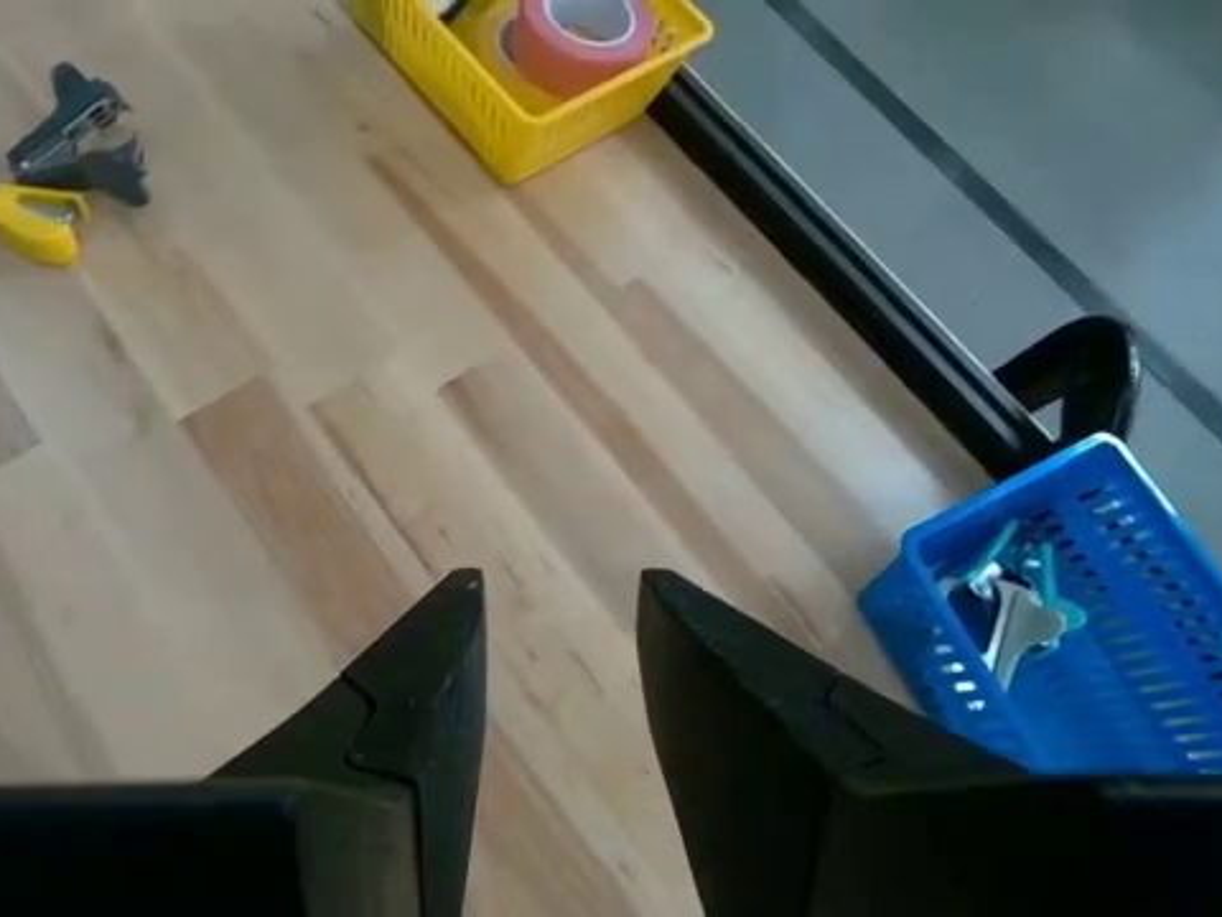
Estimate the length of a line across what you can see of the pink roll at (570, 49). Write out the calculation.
Real size ≈ 5.8 cm
Opposite edges: (515, 49), (647, 49)
Size in the image = 647 − 515 = 132 px
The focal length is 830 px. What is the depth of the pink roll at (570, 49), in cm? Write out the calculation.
Depth = focal length × real size / size in the image = 830 × 5.8 / 132 = 36.5 cm
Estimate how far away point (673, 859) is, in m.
0.284
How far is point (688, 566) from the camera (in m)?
0.327
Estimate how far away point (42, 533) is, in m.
0.292
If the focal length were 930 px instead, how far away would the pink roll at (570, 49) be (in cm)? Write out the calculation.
Depth = focal length × real size / size in the image = 930 × 5.8 / 132 = 40.9 cm
